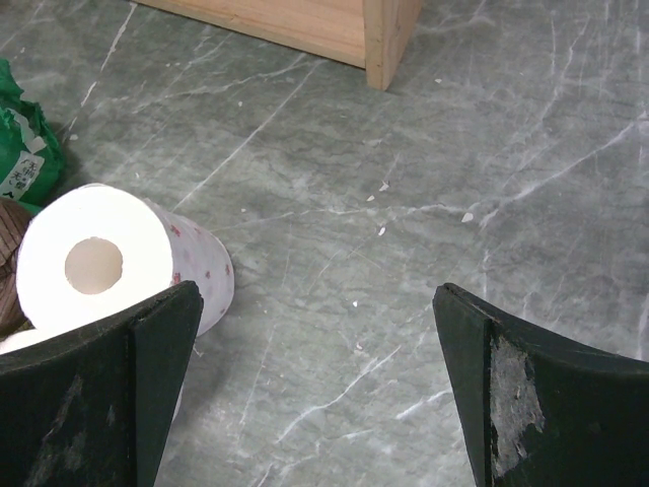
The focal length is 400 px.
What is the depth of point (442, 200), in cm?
35.2
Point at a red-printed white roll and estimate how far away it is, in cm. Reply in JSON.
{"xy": [102, 249], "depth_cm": 25.6}
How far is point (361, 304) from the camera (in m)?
0.344
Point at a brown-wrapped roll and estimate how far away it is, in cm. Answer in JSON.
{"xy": [14, 217], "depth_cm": 27.5}
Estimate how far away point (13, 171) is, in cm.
32.6
